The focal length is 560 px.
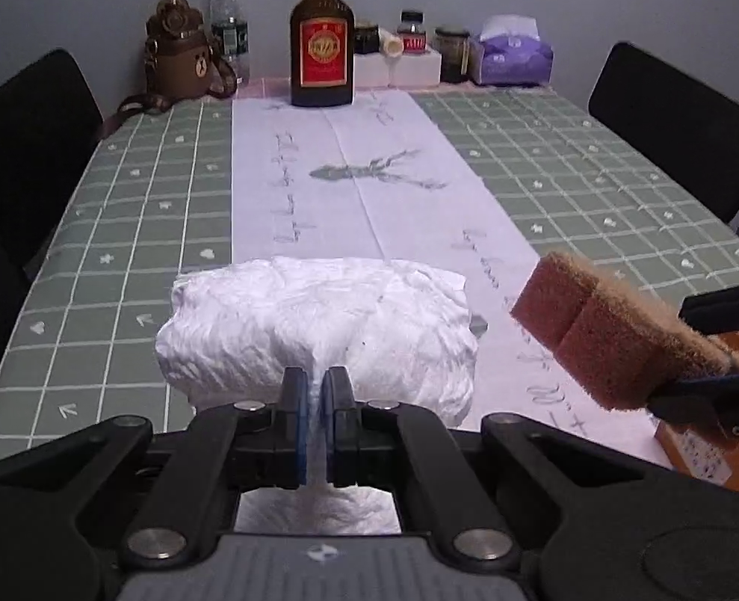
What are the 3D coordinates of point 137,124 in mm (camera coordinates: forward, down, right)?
(763, -263, -349)

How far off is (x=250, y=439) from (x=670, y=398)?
131mm

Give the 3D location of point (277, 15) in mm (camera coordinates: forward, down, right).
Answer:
(867, -492, -154)

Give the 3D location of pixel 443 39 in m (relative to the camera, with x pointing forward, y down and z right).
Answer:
(0.922, -0.466, 0.141)

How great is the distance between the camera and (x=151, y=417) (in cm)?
36.1

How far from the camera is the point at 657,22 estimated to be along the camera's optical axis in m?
1.025

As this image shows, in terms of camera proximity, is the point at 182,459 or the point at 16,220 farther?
the point at 16,220

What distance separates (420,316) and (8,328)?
1.330ft

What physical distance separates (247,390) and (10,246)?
1.394 ft

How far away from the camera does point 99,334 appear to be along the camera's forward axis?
0.416 m

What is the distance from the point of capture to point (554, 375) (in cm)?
41.6

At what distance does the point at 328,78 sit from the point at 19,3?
1.891ft

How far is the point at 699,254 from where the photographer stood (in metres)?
0.556

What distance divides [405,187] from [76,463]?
0.582 m

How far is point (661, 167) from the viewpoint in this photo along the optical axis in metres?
0.768

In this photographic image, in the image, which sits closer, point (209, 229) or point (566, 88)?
point (209, 229)

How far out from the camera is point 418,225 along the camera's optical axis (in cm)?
57.3

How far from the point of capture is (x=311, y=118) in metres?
0.793

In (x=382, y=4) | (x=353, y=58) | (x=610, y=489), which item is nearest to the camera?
(x=610, y=489)

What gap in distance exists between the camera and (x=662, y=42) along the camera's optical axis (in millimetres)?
1058

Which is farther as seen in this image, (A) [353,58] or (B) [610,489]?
(A) [353,58]

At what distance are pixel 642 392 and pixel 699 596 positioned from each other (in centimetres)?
12.6

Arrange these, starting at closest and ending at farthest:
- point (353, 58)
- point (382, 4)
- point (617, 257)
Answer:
point (617, 257), point (353, 58), point (382, 4)
